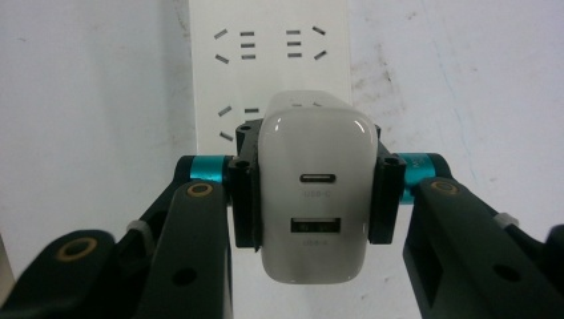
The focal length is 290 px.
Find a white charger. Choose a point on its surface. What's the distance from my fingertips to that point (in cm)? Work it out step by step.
Where the fingertips would meet: pixel (304, 176), depth: about 11.2 cm
White charger: pixel (314, 193), depth: about 8.8 cm
Ahead = object depth - fingertip depth = 8.8 - 11.2 = -2.4 cm
Right of the fingertips: about 0.1 cm
Down from the fingertips: about 0.4 cm
Total distance = sqrt(ahead^2 + right^2 + down^2) = sqrt((-2.4)^2 + 0.1^2 + 0.4^2) = 2.4 cm
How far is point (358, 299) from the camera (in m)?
0.19
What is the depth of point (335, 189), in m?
0.09
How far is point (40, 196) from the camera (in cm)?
17.8
